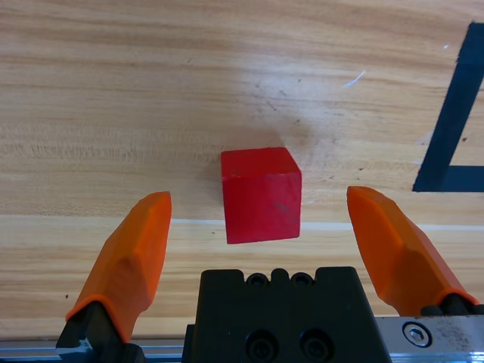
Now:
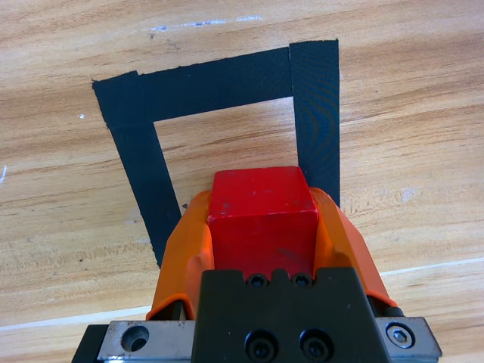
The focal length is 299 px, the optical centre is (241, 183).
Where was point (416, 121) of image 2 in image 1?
out of view
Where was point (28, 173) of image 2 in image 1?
[375, 82]
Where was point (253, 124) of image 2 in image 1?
out of view
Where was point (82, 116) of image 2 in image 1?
[445, 47]
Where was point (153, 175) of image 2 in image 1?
[460, 108]
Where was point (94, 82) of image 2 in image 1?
[472, 22]
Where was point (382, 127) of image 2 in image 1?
out of view
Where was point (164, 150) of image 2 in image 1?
[481, 90]
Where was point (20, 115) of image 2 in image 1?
[404, 32]
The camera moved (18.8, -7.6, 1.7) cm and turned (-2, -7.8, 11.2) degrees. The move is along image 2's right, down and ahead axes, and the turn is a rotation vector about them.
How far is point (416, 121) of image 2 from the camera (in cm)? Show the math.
Match in image 1: out of view, so can't triangulate
Depth ≈ 13.5 cm
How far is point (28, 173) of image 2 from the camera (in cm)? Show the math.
Match in image 1: (375, 82)
Lens distortion: small
Without the rotation = (375, 82) rotated by (2, 7.8, -11.2) degrees = (404, 32)
Parallax in x = 404 - 28 = 376 px
Pixels from centre = 404 - 241 = 163 px
Depth = (focal length × move right - pixels from centre × move ahead) / parallax = (299 × 18.8 - 163 × 1.7) / 376 = (5621.2 - 277.1) / 376 = 5344.1 / 376 = 14.2 cm
